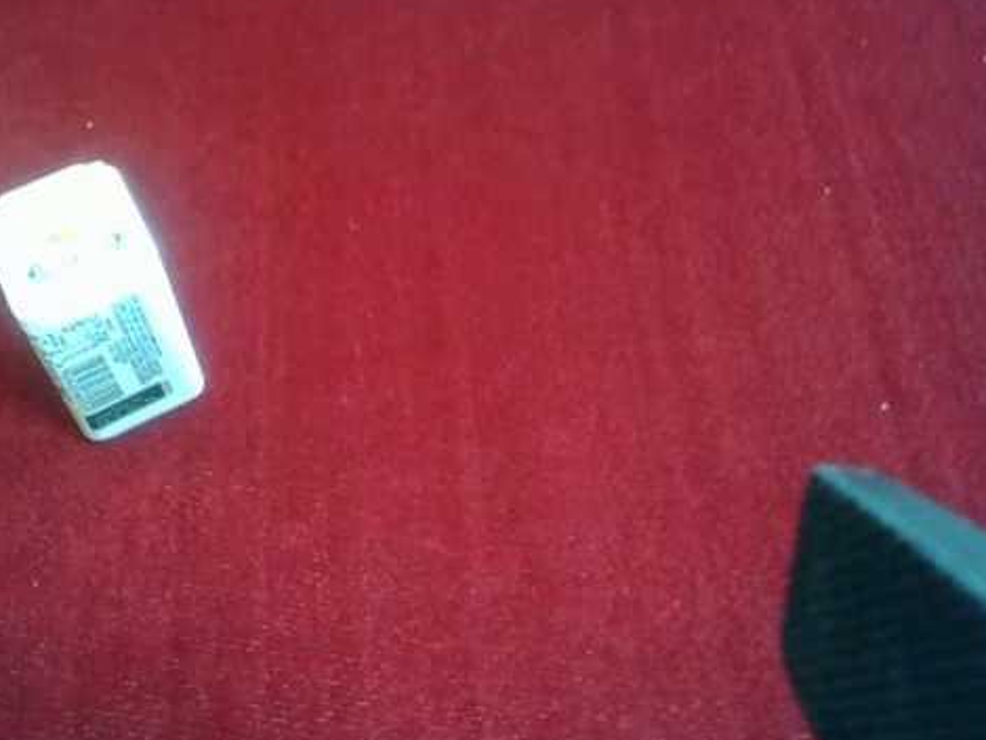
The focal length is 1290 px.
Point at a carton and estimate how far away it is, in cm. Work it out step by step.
Location: (93, 299)
Opposite edges: (23, 331), (164, 270)
Apparent size = √((164 - 23)² + (331 - 270)²) = 154 px
Actual size ≈ 4.1 cm
Depth = focal length × actual size / apparent size = 1290 × 4.1 / 154 = 34.3 cm
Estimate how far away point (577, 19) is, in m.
0.49
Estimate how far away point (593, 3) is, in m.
0.49
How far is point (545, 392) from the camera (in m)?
0.40
